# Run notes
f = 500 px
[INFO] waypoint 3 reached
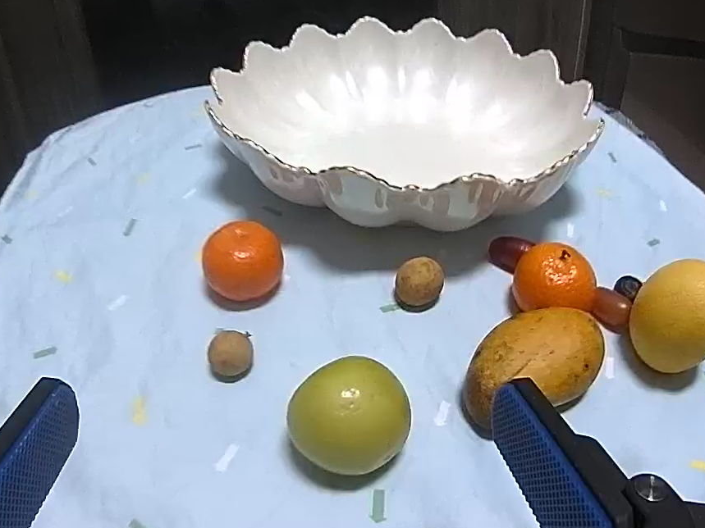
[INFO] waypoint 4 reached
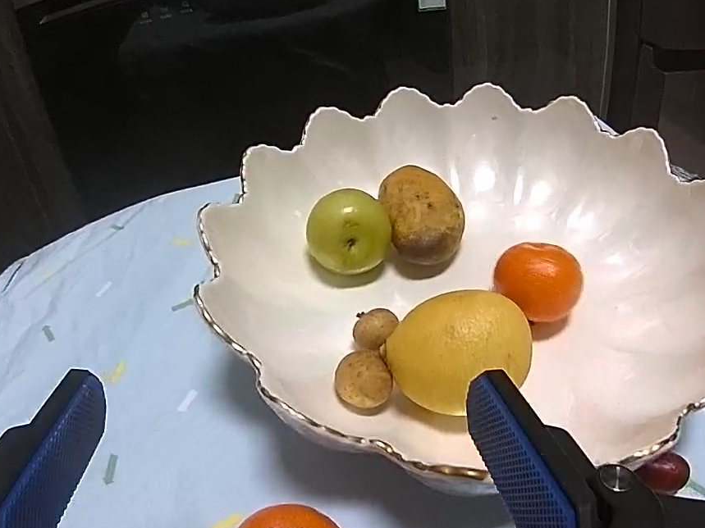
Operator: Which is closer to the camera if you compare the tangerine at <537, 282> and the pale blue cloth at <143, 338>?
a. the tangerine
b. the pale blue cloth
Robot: a
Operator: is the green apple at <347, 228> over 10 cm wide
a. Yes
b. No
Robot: b
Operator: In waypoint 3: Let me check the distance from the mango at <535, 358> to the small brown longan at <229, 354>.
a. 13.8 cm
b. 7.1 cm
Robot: a
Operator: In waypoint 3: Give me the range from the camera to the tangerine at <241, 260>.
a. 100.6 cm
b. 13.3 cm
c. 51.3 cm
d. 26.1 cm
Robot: d
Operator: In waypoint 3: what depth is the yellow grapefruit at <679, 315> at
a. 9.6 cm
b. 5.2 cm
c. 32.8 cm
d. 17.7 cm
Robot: d
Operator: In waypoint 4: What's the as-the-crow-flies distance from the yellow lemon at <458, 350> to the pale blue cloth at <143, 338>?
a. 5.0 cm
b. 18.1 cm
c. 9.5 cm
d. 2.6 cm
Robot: b
